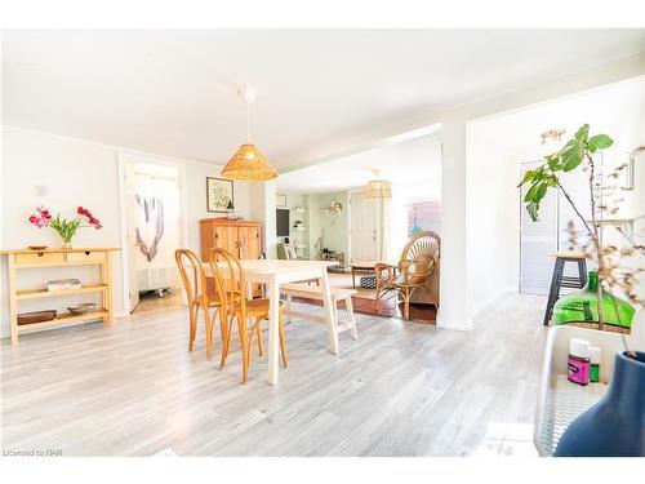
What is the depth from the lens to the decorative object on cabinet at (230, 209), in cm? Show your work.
Edge pixels: (230, 199), (230, 220)
Actual size parallel to the image plane ≈ 33.7 cm
Size in pixels = 220 - 199 = 21 px
Focal length ≈ 290 px
Depth = focal length × actual size / size in pixels = 290 × 33.7 / 21 = 465.4 cm
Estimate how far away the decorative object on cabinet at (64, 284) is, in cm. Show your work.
Edge pixels: (46, 286), (81, 282)
Actual size parallel to the image plane ≈ 38.4 cm
Size in pixels = √((81 - 46)² + (286 - 282)²) = 35 px
Depth = focal length × actual size / size in pixels = 290 × 38.4 / 35 = 318.2 cm
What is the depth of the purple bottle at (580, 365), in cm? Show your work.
Edge pixels: (578, 338), (578, 385)
Actual size parallel to the image plane ≈ 13.5 cm
Size in pixels = 385 - 338 = 47 px
Depth = focal length × actual size / size in pixels = 290 × 13.5 / 47 = 83.3 cm
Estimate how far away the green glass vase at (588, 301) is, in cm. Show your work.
Edge pixels: (553, 310), (635, 310)
Actual size parallel to the image plane ≈ 38.2 cm
Size in pixels = 635 - 553 = 82 px
Depth = focal length × actual size / size in pixels = 290 × 38.2 / 82 = 135.1 cm
